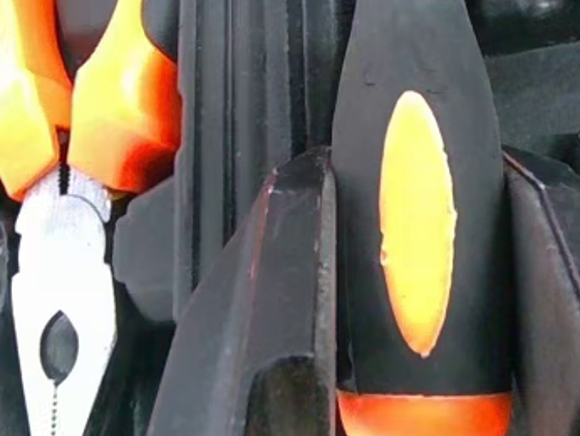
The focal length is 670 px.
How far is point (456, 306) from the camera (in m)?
0.076
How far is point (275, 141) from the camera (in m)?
0.105
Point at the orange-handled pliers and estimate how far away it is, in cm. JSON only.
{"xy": [118, 113], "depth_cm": 11.5}
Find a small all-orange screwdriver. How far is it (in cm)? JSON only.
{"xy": [423, 398], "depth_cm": 7.5}
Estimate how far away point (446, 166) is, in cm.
7.9
